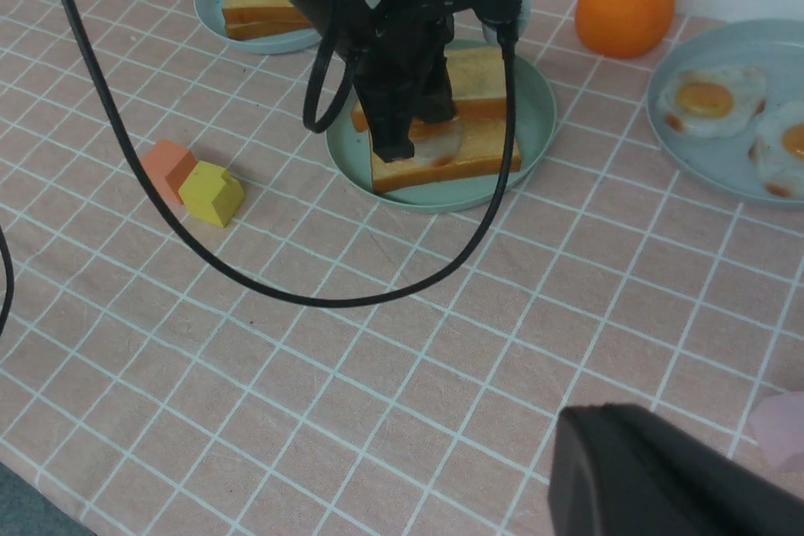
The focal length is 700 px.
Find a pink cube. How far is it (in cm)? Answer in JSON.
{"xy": [778, 415], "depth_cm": 39.5}
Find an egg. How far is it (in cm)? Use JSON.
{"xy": [713, 99], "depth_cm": 56.1}
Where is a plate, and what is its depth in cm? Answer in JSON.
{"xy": [452, 195], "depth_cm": 55.6}
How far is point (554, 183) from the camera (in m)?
0.55
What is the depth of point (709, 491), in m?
0.07
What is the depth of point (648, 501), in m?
0.08
